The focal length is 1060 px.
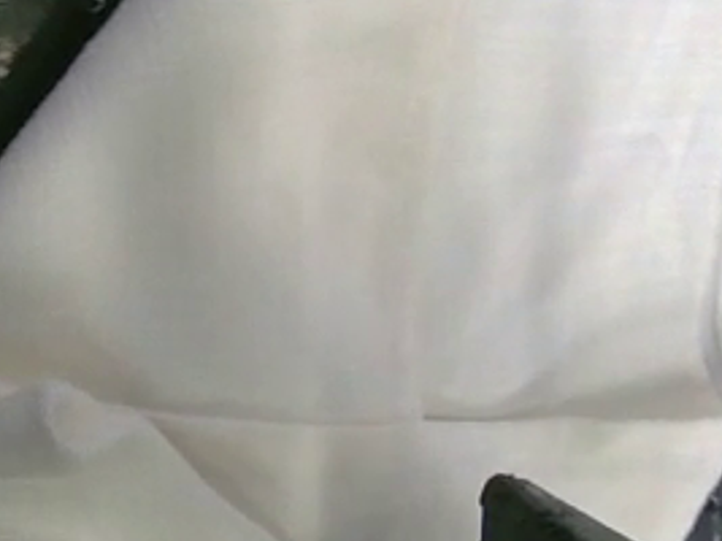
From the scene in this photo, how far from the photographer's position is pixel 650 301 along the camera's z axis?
308 mm

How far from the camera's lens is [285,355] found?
19.8cm

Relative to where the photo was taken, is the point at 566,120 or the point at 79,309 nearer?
the point at 79,309

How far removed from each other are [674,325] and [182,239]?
18.9 cm

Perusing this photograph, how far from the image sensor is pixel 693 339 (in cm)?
32.7

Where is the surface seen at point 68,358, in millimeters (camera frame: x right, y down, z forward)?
(-46, 14, 161)

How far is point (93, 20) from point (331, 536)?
0.11 metres

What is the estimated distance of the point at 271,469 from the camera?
0.20 meters

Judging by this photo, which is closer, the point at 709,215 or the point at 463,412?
the point at 463,412

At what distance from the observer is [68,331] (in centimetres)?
16.0

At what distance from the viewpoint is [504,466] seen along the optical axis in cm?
26.2

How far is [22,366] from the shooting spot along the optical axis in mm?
155

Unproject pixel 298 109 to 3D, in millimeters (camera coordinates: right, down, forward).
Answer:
(-11, -28, 190)

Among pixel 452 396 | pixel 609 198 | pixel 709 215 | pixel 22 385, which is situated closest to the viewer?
pixel 22 385

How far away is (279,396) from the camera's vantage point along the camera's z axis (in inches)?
7.82

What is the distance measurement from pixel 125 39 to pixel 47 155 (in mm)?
22

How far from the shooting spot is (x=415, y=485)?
0.23 m

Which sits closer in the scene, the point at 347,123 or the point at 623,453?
the point at 347,123

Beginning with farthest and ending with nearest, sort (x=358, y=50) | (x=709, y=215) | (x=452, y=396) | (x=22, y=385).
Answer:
(x=709, y=215)
(x=452, y=396)
(x=358, y=50)
(x=22, y=385)

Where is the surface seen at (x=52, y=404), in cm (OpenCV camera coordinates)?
(-4.5, 2.0, 15.0)

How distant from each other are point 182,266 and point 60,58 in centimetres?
3.9

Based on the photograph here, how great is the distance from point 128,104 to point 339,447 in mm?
87

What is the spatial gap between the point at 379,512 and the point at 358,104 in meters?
0.09
